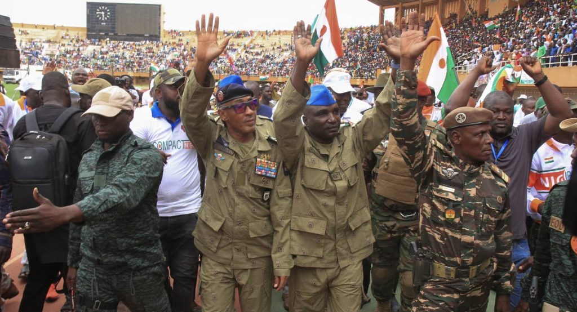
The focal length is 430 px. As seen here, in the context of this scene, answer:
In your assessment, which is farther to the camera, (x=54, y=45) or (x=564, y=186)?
(x=54, y=45)

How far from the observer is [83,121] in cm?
364

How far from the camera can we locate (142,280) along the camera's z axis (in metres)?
2.92

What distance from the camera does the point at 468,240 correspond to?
2668 millimetres

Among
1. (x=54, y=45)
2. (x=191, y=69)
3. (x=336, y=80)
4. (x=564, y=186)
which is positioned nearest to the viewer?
(x=564, y=186)

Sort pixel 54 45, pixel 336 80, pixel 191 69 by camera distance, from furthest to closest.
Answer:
pixel 54 45 → pixel 336 80 → pixel 191 69

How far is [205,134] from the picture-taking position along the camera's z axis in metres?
3.13

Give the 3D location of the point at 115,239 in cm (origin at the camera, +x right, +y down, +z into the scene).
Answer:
(-112, 54, 281)

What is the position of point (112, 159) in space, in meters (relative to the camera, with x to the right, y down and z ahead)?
(-1.15, 0.02, 2.84)

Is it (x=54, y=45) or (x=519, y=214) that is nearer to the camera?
(x=519, y=214)

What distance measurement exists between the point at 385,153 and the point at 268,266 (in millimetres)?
1497

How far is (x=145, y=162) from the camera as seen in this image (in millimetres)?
2750

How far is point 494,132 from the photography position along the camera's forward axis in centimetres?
369

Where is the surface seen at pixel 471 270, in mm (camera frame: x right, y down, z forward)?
(1139, 712, 2689)

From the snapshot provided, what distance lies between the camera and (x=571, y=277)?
2.57 metres

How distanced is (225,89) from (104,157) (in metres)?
0.94

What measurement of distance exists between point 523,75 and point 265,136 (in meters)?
16.5

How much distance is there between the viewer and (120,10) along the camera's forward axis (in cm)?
6019

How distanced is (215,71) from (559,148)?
46665 millimetres

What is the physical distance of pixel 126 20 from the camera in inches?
2379

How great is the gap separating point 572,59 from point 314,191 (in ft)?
63.3

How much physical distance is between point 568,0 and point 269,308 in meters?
27.5

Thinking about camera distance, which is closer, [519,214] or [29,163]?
[29,163]
